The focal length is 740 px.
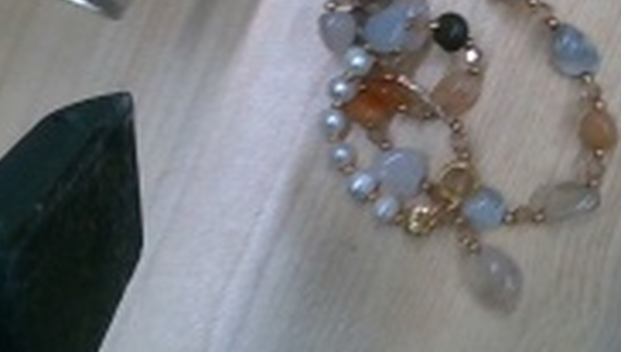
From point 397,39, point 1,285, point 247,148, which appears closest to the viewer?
point 1,285

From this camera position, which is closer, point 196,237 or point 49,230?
point 49,230

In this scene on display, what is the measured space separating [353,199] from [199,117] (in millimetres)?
37

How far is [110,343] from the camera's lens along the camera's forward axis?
162mm

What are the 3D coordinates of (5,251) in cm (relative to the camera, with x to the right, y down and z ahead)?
(-2.6, 0.6, 6.5)

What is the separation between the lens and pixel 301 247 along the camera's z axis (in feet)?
0.507

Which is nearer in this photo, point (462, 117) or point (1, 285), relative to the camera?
point (1, 285)

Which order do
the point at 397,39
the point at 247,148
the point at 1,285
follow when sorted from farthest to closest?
1. the point at 247,148
2. the point at 397,39
3. the point at 1,285

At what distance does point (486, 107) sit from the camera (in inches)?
5.83

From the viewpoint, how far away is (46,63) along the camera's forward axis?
163 mm

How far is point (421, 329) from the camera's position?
0.495ft

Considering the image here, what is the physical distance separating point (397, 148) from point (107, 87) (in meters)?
0.064

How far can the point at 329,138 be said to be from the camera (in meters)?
0.153

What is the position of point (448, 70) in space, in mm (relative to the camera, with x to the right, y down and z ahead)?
(28, -21, 147)

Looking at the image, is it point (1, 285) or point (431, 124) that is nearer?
point (1, 285)

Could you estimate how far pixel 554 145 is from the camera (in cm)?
14.6

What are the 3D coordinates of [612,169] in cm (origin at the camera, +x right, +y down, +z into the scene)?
(5.9, -0.1, 14.4)

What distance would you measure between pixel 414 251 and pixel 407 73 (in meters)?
0.036

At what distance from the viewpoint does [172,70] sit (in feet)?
0.521

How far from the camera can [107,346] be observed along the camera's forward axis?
0.531 feet

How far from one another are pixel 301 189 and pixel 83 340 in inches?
2.98

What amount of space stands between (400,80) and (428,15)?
0.56 inches
